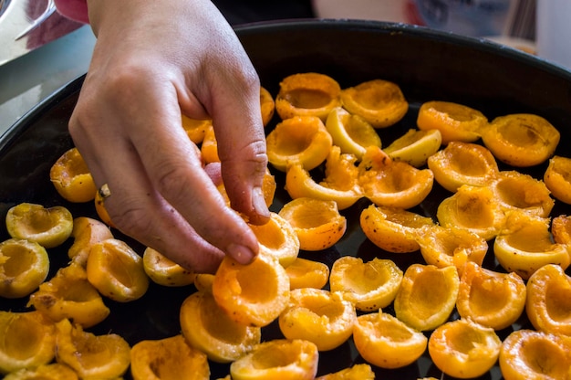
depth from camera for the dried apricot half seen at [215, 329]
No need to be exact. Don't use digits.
Five hundred eight millimetres
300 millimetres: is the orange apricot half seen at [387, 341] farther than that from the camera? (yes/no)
Yes
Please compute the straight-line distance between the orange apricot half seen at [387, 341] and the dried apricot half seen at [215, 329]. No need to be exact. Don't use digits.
Eighty-seven millimetres
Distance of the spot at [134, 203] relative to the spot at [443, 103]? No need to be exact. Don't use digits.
Two hundred sixty-eight millimetres
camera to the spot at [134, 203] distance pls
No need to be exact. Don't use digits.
Four hundred thirty-eight millimetres
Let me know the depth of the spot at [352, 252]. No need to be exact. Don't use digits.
Five hundred fifty-seven millimetres
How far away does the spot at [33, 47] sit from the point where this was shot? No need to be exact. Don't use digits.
Six hundred fifty-four millimetres
